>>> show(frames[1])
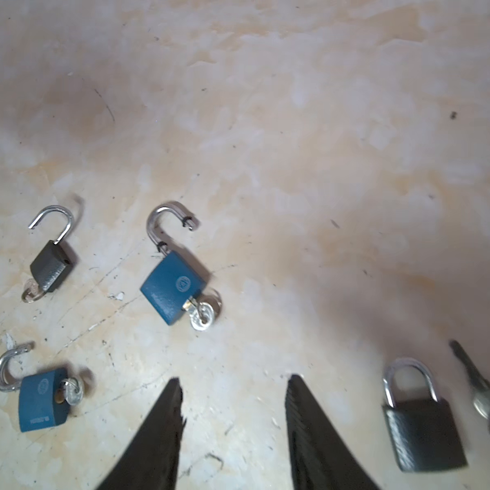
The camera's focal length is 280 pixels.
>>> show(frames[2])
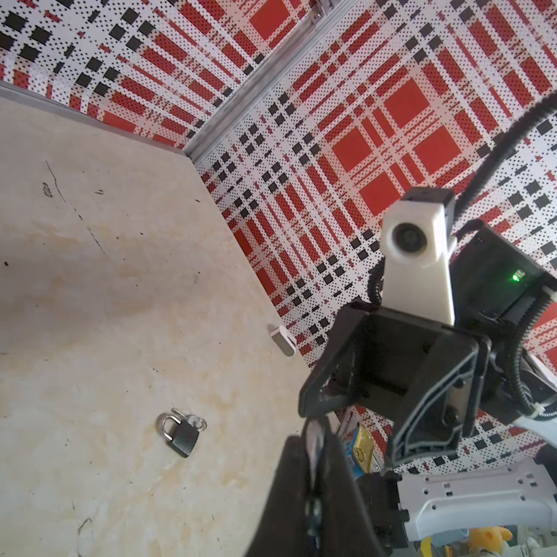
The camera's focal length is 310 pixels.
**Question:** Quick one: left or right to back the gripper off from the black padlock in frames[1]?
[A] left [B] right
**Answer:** A

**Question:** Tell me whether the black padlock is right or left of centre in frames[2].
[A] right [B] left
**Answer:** B

